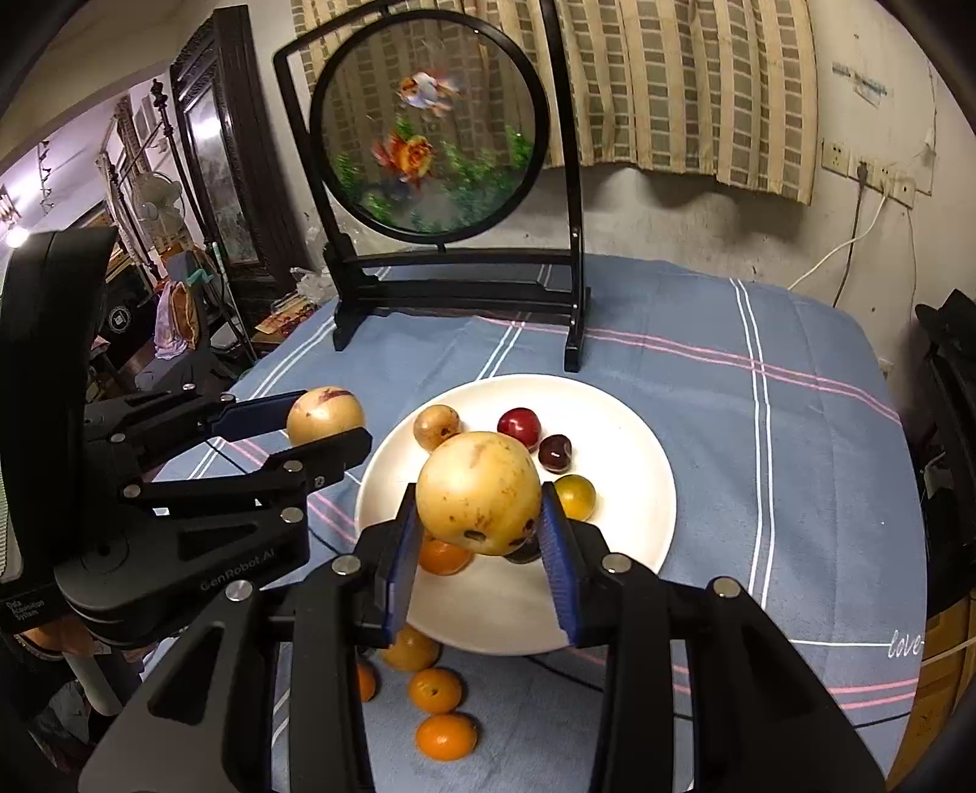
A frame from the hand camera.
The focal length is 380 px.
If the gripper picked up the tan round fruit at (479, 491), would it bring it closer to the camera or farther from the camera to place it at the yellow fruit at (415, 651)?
Farther
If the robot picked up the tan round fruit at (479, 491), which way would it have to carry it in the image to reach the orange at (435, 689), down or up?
Down
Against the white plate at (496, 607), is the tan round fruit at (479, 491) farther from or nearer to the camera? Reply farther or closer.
Closer
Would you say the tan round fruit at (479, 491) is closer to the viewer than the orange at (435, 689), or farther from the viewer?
Closer
